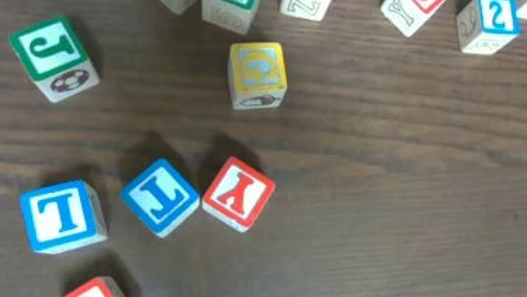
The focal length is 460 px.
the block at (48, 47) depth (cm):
23.9
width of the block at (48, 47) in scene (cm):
3.0
